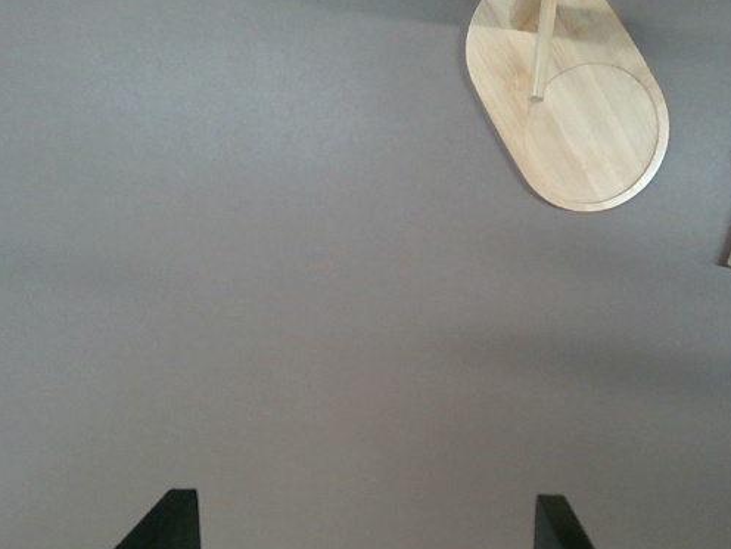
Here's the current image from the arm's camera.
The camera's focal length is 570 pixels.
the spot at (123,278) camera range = 59 centimeters
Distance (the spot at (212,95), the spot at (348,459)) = 38 centimeters
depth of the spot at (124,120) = 56 centimeters
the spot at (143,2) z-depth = 54 centimeters
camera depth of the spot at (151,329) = 59 centimeters
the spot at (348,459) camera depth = 60 centimeters
